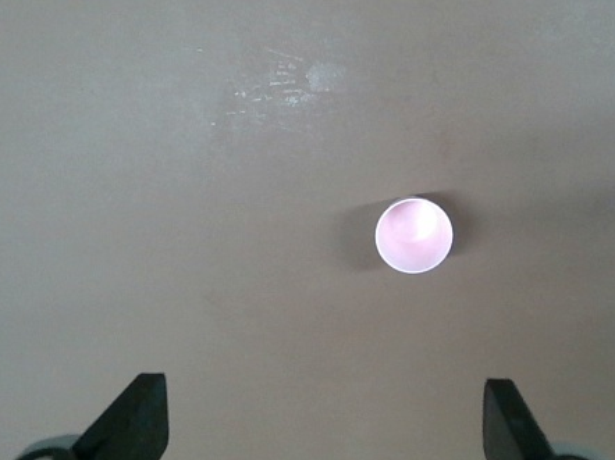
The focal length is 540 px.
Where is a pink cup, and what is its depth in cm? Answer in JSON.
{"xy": [413, 232], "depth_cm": 61.0}
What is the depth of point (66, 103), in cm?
61.3
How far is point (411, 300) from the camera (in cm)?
63.9
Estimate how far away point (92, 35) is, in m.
0.599
